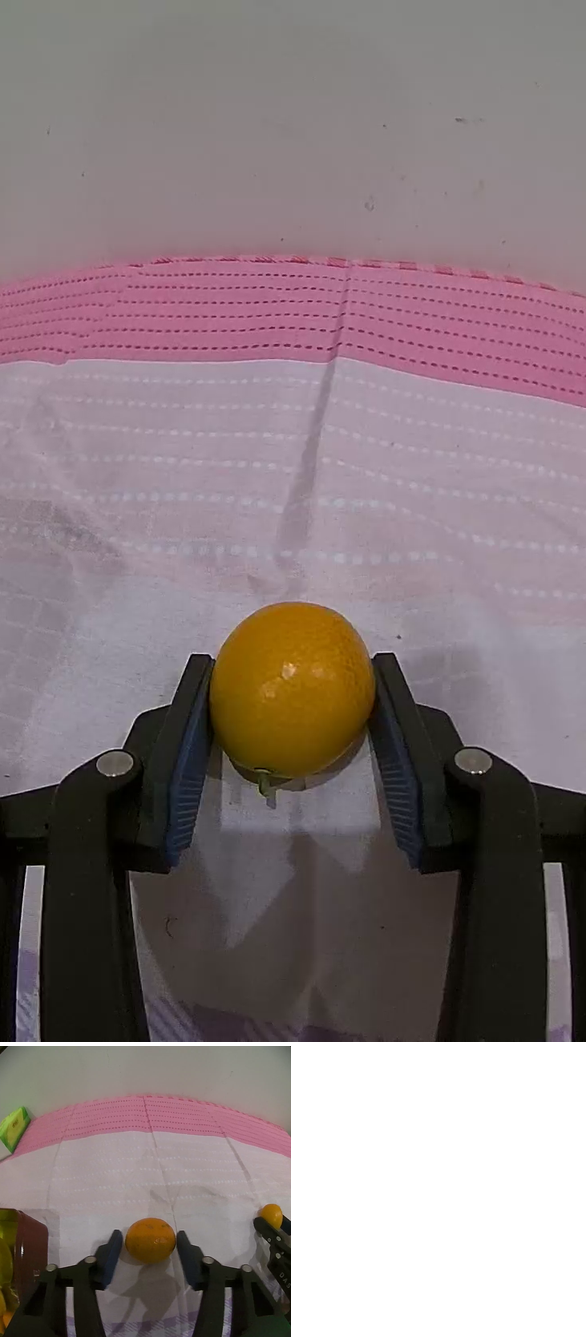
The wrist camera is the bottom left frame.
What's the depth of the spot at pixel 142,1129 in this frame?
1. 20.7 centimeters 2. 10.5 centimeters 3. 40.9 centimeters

1

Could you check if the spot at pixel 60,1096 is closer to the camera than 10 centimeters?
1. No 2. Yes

1

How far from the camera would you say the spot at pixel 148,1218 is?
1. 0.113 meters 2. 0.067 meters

1

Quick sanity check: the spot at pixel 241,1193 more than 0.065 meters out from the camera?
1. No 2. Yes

2

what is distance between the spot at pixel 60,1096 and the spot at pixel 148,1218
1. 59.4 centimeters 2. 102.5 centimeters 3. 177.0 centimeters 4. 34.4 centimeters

4

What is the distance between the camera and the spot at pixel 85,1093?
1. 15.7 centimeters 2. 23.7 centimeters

2

